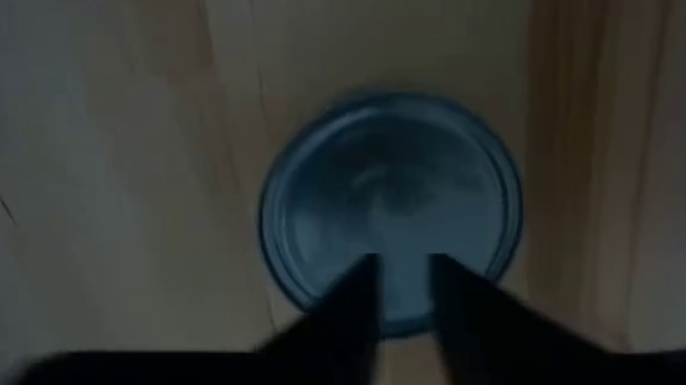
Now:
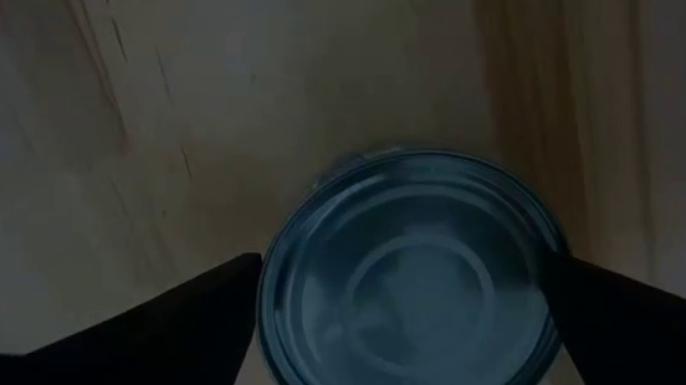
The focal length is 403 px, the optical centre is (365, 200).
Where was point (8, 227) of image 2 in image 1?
[109, 117]
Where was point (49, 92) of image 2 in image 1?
[160, 5]
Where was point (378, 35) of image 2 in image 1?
out of view
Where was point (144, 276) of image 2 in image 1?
[215, 175]
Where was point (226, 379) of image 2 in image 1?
on the gripper
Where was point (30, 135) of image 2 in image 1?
[139, 41]
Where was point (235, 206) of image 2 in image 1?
[299, 127]
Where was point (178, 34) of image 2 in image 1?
out of view
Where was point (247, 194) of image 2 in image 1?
[311, 118]
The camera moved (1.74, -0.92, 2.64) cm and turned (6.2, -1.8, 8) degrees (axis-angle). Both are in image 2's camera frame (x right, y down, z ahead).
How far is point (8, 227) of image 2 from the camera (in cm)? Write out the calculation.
Same point in image 1: (109, 117)
Lens distortion: small
Without the rotation = (109, 117) rotated by (-6.2, 1.8, -8) degrees = (123, 197)
Disparity in x = 123 - 8 = 115 px
Pixels from centre = 123 - 365 = -242 px
Depth = (focal length * move right - pixels from centre * move ahead) / disparity = (403 * 1.74 - (-242) * 2.64) / 115 = (701.22 - (-638.88)) / 115 = 1340.1 / 115 = 11.7 cm
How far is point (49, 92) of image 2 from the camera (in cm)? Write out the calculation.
Same point in image 1: (160, 5)
Lens distortion: small
Without the rotation = (160, 5) rotated by (-6.2, 1.8, -8) degrees = (163, 86)
Disparity in x = 163 - 49 = 114 px
Pixels from centre = 163 - 365 = -202 px
Depth = (focal length * move right - pixels from centre * move ahead) / disparity = (403 * 1.74 - (-202) * 2.64) / 114 = (701.22 - (-533.28)) / 114 = 1234.5 / 114 = 10.8 cm
